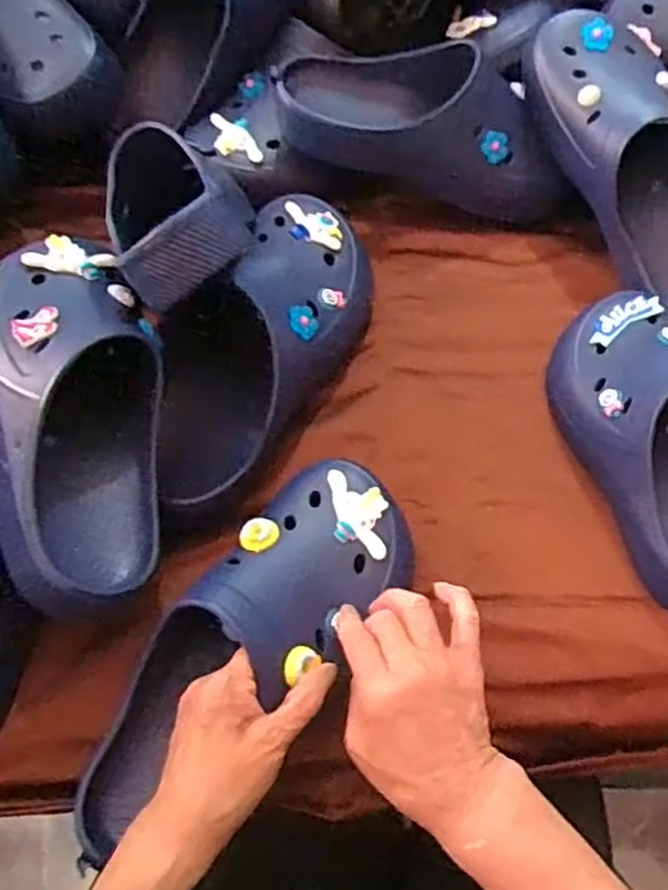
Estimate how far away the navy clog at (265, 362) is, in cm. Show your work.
Endpoints: (362, 246), (160, 507)
Physical span: about 24.8 cm
Apparent span = sqrt((362 - 160)^2 + (507 - 246)^2) = 330 px
Focal length: about 740 px
Depth = focal length * physical span / apparent span = 740 * 24.8 / 330 = 55.6 cm
